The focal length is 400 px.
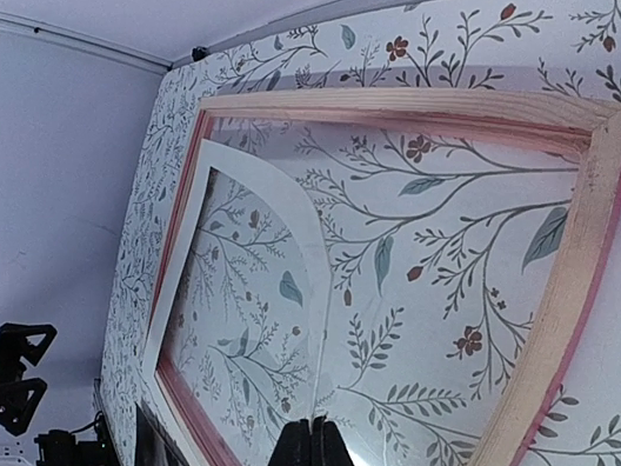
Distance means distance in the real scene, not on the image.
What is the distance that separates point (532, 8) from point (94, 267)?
2.812ft

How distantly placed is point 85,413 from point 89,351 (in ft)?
0.62

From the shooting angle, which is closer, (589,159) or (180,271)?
(589,159)

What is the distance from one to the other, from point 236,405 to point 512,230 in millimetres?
261

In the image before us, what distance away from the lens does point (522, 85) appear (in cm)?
16.7

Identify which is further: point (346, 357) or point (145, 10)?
point (145, 10)

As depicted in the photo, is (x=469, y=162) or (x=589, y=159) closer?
(x=589, y=159)

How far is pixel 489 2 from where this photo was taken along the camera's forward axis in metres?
0.18

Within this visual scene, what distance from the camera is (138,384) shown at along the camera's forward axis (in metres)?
0.54

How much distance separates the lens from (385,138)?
0.770ft

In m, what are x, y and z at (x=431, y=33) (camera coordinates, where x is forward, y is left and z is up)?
(0.216, -0.074, 0.121)

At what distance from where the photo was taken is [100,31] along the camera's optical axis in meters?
0.58

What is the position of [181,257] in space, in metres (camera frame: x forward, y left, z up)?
(0.443, 0.147, -0.028)

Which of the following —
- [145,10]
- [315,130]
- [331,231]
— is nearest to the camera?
[331,231]

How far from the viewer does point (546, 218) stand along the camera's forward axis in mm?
152

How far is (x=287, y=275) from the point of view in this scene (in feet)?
0.94

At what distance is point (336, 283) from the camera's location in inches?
9.74

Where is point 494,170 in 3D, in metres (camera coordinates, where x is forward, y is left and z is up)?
(0.175, -0.087, 0.030)

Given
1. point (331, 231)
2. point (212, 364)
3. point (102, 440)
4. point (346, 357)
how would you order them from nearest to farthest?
point (346, 357), point (331, 231), point (212, 364), point (102, 440)

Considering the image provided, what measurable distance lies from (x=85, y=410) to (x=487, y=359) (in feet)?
3.26

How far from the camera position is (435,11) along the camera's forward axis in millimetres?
214

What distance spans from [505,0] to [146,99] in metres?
0.74

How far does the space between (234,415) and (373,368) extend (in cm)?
16.6
